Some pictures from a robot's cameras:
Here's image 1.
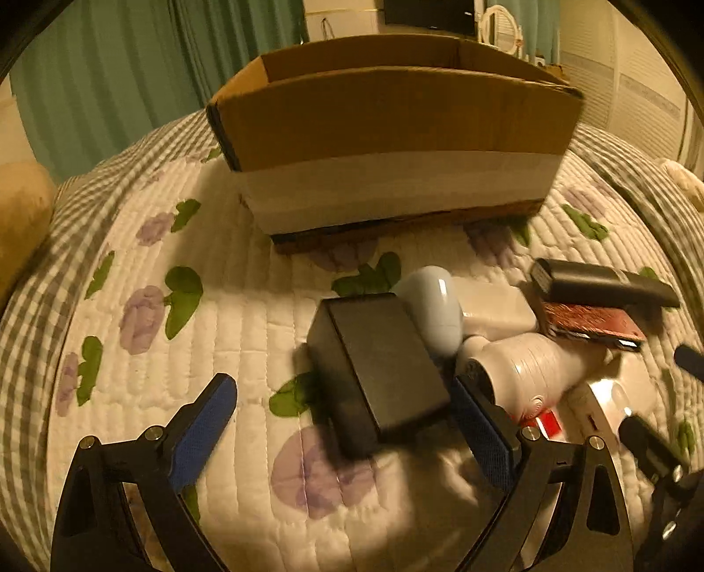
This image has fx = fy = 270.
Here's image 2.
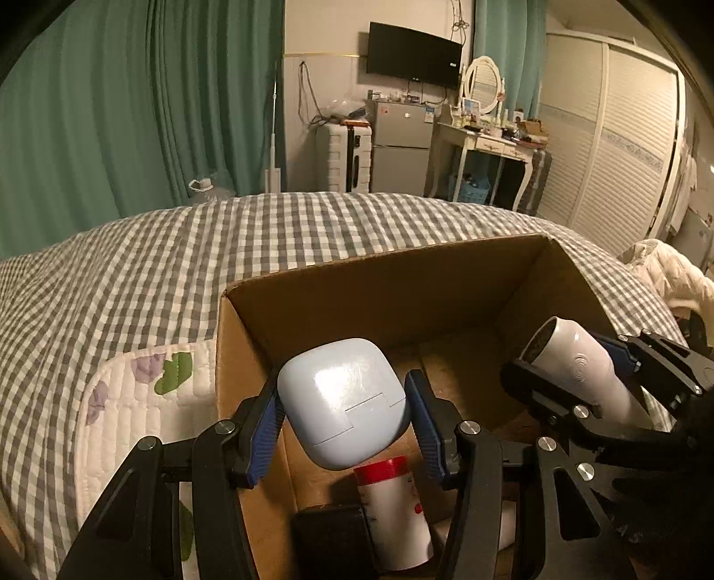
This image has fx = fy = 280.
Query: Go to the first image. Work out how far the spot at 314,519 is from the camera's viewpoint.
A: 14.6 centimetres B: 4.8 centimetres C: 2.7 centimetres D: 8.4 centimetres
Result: D: 8.4 centimetres
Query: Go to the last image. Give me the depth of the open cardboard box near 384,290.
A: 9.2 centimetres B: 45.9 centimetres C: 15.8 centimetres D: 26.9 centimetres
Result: C: 15.8 centimetres
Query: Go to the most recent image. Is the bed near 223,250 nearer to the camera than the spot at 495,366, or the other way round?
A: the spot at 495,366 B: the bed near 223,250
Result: A: the spot at 495,366
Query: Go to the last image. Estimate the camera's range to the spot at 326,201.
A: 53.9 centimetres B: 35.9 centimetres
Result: B: 35.9 centimetres
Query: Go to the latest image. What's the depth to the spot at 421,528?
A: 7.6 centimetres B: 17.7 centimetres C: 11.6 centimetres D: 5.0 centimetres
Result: C: 11.6 centimetres
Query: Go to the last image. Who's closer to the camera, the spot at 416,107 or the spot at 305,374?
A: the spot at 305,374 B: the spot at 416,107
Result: A: the spot at 305,374
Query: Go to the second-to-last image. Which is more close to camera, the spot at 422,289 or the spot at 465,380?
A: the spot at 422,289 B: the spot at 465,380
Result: B: the spot at 465,380
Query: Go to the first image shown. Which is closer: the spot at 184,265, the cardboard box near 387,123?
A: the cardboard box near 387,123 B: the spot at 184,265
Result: A: the cardboard box near 387,123
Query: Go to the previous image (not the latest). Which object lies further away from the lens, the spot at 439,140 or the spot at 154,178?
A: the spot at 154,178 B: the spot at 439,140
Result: A: the spot at 154,178
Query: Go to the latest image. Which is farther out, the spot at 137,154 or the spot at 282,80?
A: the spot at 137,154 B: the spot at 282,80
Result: B: the spot at 282,80
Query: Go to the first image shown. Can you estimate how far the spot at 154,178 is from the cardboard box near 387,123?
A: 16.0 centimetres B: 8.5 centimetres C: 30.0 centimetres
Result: C: 30.0 centimetres
